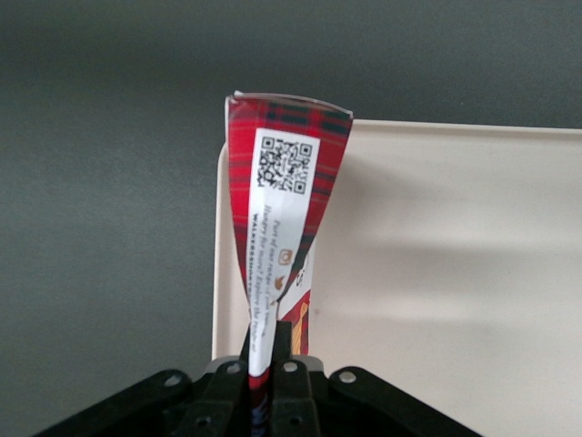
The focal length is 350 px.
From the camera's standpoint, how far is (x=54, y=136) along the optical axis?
0.805 ft

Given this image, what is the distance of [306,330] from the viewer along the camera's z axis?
0.652 feet

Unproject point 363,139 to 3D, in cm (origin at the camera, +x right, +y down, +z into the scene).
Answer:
(4.7, -5.7, 23.9)

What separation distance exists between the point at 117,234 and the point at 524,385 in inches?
11.91

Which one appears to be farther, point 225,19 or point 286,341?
point 225,19

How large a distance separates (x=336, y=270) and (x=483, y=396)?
13.5 centimetres

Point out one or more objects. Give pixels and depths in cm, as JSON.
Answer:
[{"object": "cream tray", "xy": [455, 273], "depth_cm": 24.1}, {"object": "red cookie box", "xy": [284, 206], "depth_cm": 10.6}]

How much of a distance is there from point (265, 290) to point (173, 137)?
17.4cm

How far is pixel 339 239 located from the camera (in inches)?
9.53

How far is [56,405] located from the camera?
25.3 cm

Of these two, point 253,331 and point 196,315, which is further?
point 196,315

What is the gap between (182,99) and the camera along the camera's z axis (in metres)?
0.243

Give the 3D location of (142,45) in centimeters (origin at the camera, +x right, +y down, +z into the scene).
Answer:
(-10.4, -12.2, 24.2)

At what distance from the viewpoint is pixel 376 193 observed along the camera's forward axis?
241 mm

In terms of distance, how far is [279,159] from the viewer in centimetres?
10.5

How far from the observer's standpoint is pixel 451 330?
0.796ft

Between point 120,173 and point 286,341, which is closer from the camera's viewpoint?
point 286,341

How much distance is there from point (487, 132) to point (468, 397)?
18.2 centimetres
